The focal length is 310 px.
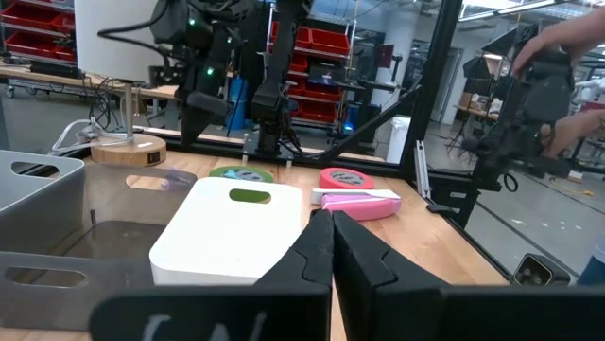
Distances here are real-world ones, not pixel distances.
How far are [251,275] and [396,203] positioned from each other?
1.291 ft

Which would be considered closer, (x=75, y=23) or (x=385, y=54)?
(x=75, y=23)

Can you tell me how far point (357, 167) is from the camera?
0.813 m

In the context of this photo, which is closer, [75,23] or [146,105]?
[75,23]

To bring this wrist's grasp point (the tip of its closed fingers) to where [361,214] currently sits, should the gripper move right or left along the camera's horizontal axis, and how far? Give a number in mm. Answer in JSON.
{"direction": "right", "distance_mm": 90}

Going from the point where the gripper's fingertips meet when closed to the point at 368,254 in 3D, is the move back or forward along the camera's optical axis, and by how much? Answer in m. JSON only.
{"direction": "back", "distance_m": 0.037}

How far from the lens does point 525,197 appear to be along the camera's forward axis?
3.727 m

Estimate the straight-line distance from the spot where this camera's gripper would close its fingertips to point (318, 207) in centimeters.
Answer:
46.7

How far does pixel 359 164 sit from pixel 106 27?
0.622 metres

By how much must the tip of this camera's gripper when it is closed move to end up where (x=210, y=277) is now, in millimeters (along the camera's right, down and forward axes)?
(-88, 65, 140)

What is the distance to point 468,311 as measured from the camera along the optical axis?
34 millimetres

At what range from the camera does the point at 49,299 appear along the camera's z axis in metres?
0.250

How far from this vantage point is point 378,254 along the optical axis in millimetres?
72

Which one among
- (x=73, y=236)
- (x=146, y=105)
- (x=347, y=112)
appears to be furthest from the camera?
(x=347, y=112)

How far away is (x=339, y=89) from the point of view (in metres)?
4.726

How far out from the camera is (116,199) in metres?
0.412

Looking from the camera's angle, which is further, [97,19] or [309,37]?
[309,37]

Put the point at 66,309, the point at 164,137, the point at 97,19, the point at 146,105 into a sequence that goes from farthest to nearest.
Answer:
the point at 146,105 → the point at 164,137 → the point at 97,19 → the point at 66,309

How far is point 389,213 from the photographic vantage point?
1.896 feet

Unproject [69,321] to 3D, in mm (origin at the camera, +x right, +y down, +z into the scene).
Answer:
(-202, 126, 259)

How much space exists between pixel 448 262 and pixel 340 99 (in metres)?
4.464

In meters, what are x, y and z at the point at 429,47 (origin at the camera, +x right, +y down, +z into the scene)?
(0.297, -0.300, 0.726)

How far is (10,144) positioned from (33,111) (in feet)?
3.861

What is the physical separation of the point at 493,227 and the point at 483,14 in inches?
137.83

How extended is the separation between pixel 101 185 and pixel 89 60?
28.4 cm

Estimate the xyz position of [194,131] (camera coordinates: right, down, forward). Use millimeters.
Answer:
(-189, -72, 521)

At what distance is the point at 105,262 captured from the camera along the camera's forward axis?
0.238 metres
